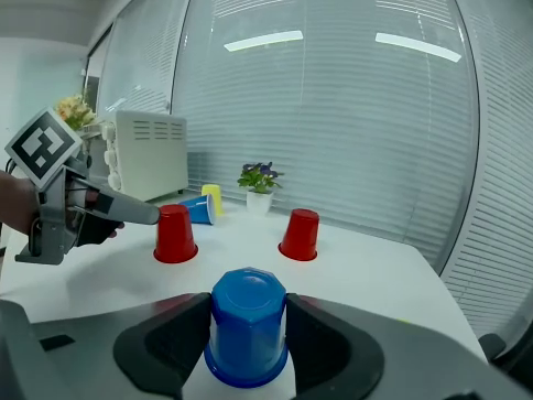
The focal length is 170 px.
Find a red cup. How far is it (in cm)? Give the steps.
Position in the image: (176, 246)
Opposite edges: (156, 233), (192, 233)
Size in the image = 192 - 156 = 36 px
True size ≈ 5.2 cm
Depth = focal length * true size / size in the image = 170 * 5.2 / 36 = 24.6 cm
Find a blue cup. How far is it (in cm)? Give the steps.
Position in the image: (200, 208)
Opposite edges: (196, 197), (204, 222)
Size in the image = sqrt((204 - 196)^2 + (222 - 197)^2) = 26 px
True size ≈ 5.8 cm
Depth = focal length * true size / size in the image = 170 * 5.8 / 26 = 37.9 cm
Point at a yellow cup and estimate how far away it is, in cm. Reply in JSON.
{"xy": [208, 188], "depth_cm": 42.4}
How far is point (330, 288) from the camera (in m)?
0.209
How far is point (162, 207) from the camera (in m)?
0.234
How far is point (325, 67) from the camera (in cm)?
35.8
